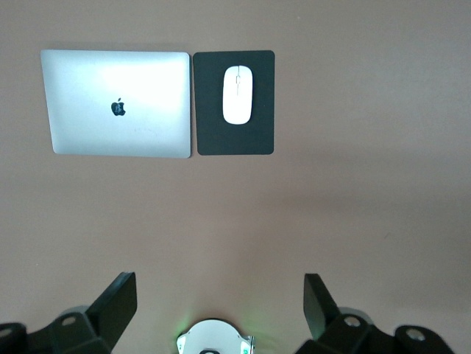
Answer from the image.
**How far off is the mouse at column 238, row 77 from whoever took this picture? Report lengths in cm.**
57.3 cm

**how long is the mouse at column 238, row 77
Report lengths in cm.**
11.5 cm

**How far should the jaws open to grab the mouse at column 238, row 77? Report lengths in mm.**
59 mm

